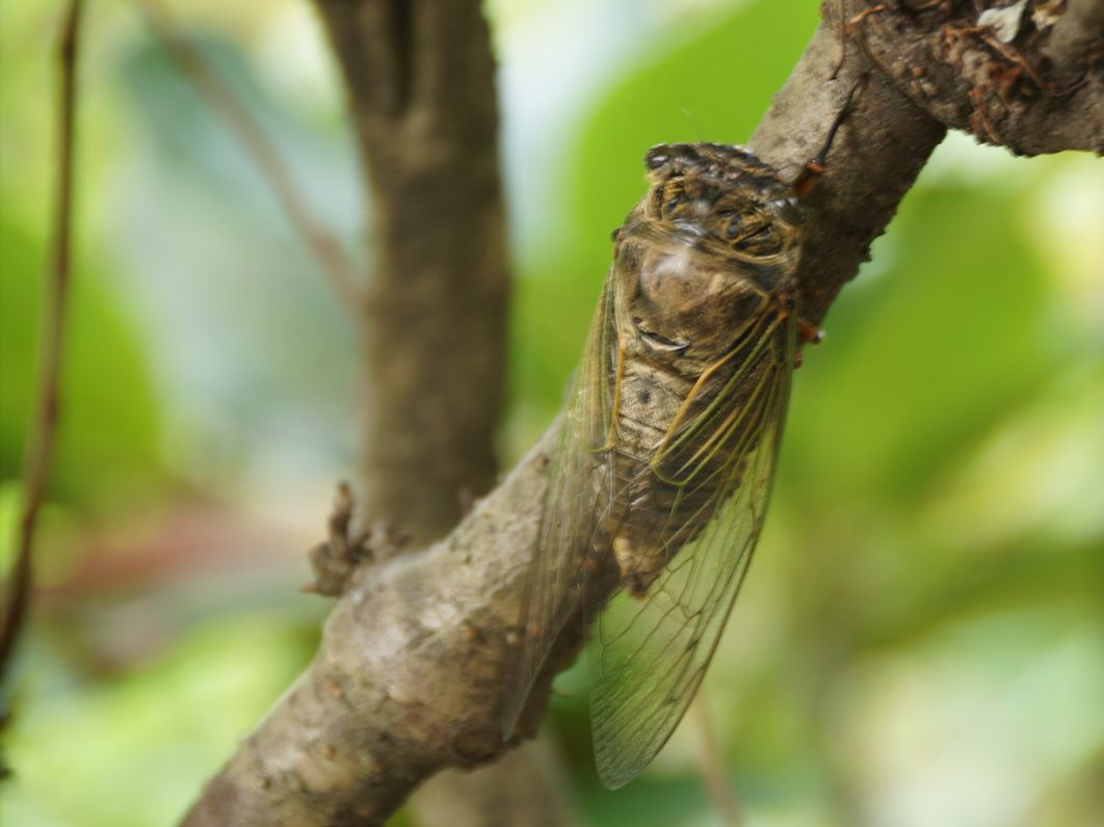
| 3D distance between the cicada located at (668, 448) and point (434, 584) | 2.0 centimetres |
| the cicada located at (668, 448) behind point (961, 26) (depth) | 2.9 centimetres |
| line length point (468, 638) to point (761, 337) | 2.5 centimetres |
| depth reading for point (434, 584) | 8.9 centimetres |
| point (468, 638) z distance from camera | 8.8 centimetres |
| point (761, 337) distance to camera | 10.1 centimetres |
